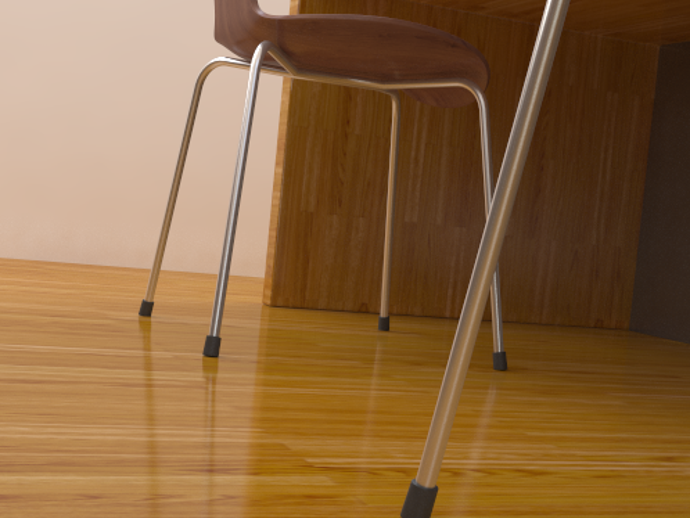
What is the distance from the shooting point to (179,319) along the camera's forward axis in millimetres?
1768

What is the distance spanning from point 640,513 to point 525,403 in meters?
0.45

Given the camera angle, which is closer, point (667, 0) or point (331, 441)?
point (331, 441)

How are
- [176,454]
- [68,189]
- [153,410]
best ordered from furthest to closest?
[68,189]
[153,410]
[176,454]

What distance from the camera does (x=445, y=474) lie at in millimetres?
850

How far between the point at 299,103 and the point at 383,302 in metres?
0.43

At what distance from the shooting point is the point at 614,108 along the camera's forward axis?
7.61 ft

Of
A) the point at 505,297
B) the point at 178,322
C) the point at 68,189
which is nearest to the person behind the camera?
the point at 178,322

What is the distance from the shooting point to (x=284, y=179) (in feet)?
6.96

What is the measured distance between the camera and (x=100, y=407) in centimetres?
100

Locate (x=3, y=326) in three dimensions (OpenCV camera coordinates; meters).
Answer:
(-0.40, 0.08, 1.49)

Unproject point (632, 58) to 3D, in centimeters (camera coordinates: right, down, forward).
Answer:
(55, -38, 232)

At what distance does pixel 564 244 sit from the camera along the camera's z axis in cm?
230

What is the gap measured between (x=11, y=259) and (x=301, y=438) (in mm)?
1912

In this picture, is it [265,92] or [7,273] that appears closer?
[7,273]

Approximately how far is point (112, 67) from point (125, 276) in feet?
1.75

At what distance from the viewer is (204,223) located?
2.89 m

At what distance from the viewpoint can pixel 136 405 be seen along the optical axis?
1026mm

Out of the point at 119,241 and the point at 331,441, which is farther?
the point at 119,241

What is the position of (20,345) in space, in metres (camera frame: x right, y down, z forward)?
(-0.34, 0.09, 1.33)

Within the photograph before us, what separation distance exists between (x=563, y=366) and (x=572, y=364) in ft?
0.11

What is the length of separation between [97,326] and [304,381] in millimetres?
431

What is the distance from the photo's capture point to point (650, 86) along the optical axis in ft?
7.69
